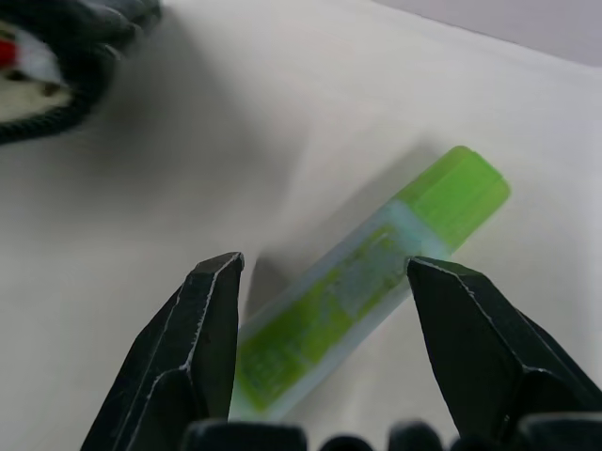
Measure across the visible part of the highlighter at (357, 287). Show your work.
Actual size ≈ 2.5 cm
Edges: (326, 255), (385, 316)
Apparent size = √((385 − 326)² + (316 − 255)²) = 85 px
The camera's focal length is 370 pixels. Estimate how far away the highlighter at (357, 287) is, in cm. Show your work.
Distance from the camera = focal length × actual size ÷ apparent size = 370 × 2.5 ÷ 85 = 10.9 cm
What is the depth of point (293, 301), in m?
0.106
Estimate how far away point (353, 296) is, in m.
0.107
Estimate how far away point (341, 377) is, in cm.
11.1
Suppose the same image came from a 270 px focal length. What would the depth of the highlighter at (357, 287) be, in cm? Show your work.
Distance from the camera = focal length × actual size ÷ apparent size = 270 × 2.5 ÷ 85 = 7.9 cm
